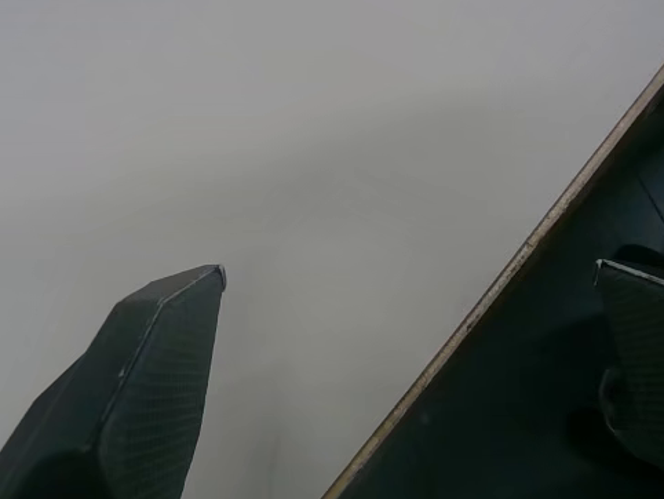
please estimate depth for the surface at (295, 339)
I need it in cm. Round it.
Somewhere near 12 centimeters.
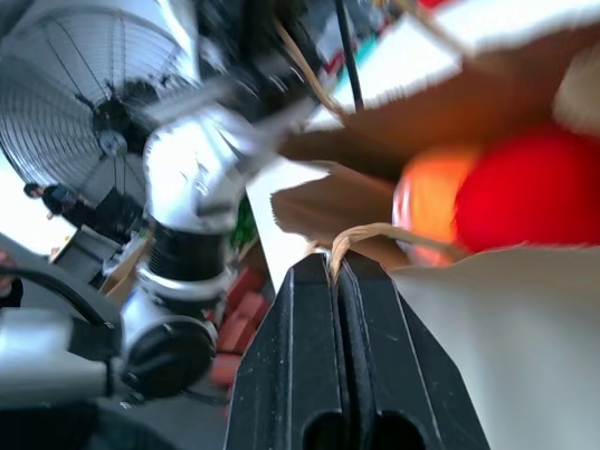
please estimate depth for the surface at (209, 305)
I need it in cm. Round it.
Somewhere near 30 centimeters.
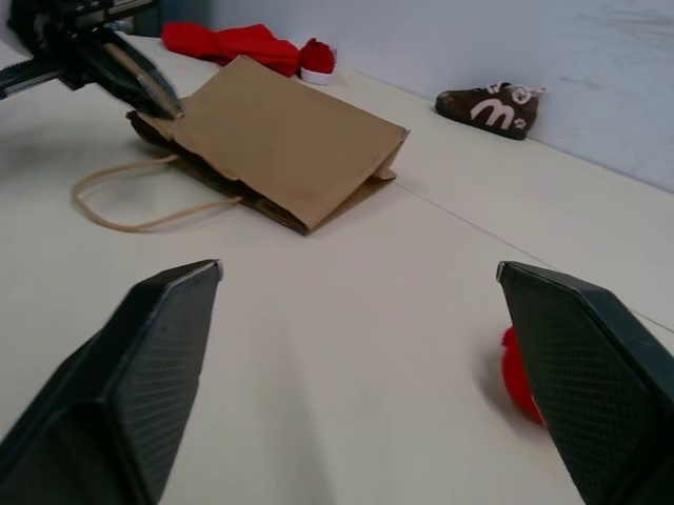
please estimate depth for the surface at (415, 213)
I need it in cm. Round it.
Somewhere near 38 centimeters.
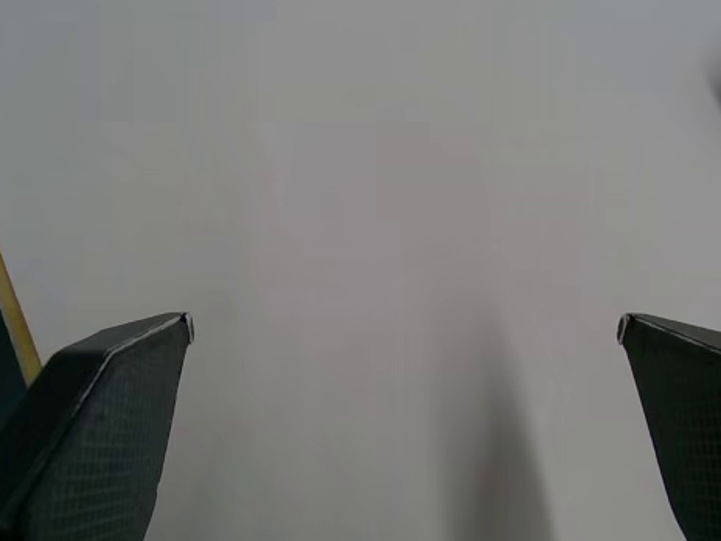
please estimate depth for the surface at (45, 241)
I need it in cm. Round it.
Somewhere near 15 centimeters.
